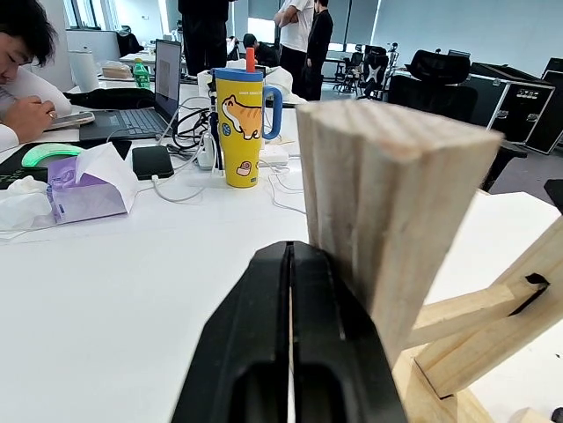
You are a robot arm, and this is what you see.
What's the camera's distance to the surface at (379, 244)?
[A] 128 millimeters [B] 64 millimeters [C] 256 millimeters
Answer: B
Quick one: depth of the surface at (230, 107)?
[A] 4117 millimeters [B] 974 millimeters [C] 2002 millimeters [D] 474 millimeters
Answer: D
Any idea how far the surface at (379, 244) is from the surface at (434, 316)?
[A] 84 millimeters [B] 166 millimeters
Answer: A
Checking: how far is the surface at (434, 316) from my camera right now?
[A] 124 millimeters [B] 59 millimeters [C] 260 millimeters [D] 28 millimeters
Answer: A
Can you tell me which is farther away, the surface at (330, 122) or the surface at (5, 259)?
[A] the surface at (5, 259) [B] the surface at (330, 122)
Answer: A
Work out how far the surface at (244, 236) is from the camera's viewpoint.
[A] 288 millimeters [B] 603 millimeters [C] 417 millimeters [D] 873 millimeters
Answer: C
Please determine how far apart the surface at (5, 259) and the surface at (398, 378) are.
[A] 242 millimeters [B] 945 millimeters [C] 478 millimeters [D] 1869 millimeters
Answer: C
